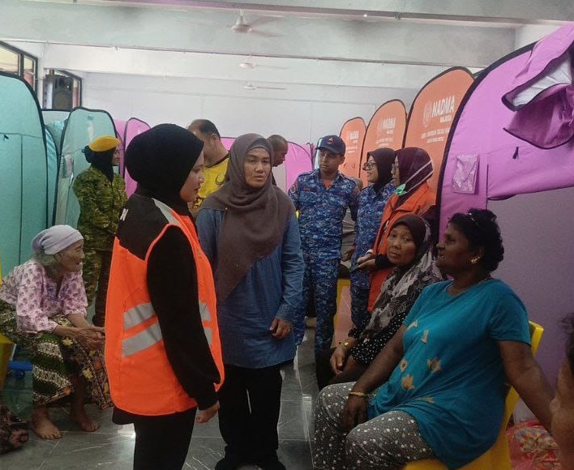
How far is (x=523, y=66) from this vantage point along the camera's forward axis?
1.69 m

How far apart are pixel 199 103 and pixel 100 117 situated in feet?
20.6

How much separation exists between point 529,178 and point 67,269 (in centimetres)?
193

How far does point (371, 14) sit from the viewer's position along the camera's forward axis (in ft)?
13.5

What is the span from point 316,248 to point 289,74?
622cm

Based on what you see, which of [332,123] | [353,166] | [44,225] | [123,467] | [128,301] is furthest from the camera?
[332,123]

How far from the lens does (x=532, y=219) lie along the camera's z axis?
227cm

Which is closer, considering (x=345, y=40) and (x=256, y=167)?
(x=256, y=167)

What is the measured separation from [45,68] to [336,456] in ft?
27.1

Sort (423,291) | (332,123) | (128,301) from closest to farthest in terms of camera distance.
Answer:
(128,301) < (423,291) < (332,123)

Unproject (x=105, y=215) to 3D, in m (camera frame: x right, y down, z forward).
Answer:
(-1.18, -0.13, 3.39)

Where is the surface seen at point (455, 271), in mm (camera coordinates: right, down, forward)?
(522, 115, 1616)

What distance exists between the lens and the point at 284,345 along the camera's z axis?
194 cm

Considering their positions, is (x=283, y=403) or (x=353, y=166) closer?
(x=283, y=403)

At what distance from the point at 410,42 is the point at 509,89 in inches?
180

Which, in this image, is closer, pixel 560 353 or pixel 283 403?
pixel 560 353

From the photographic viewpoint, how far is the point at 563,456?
843 mm

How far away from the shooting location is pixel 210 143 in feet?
9.33

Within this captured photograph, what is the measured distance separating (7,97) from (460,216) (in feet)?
8.66

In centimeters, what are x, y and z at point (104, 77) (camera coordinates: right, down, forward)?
(-375, -324, 1068)

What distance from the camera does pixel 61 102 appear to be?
6629 mm

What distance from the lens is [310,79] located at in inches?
336

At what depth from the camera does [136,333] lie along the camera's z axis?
1211 mm
